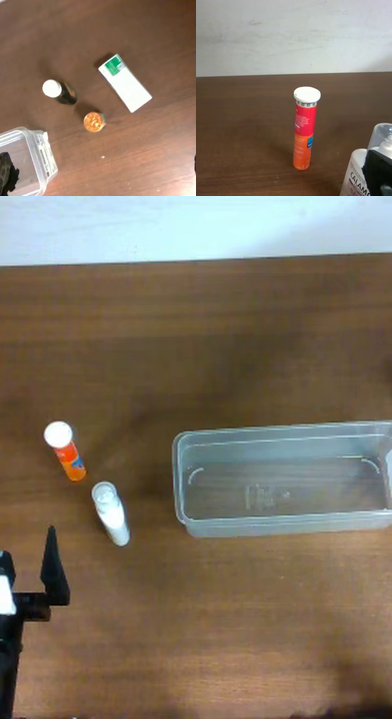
The orange tube at pixel <304, 130> is positioned to the gripper's right.
Counting only the direction the gripper points, the orange tube at pixel <304, 130> is ahead of the jaw tips by 5 inches.
With the gripper as reference, the white lotion bottle at pixel <355, 173> sits to the right.
For the fingertips to be even with the white lotion bottle at pixel <355, 173>, the arm must advance 3 inches.
